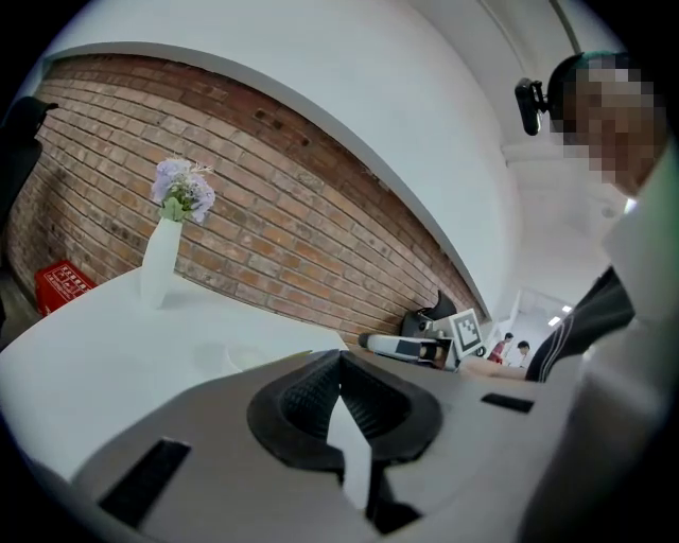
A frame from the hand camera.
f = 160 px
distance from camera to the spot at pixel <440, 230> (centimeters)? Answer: 71.5 cm.
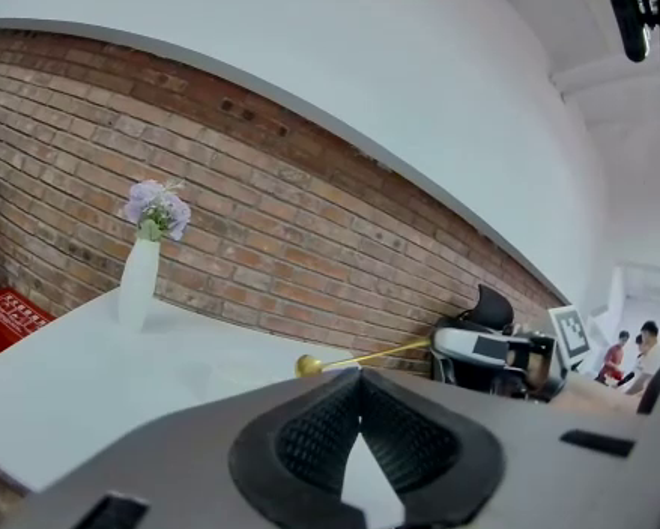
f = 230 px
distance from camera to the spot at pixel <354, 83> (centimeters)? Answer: 56.3 cm.
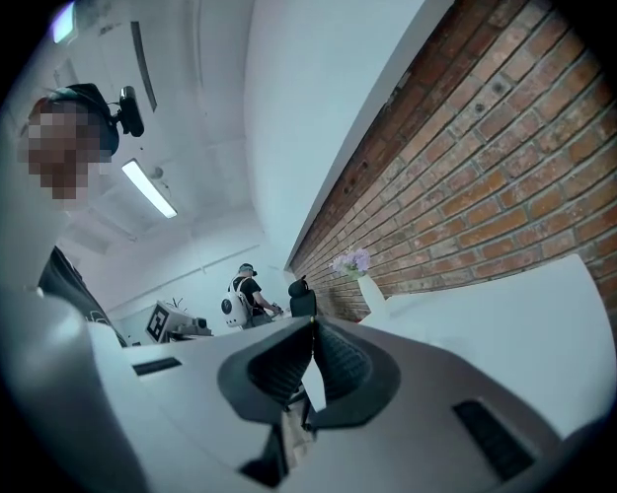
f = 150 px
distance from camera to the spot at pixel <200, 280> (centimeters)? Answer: 261.2 cm.
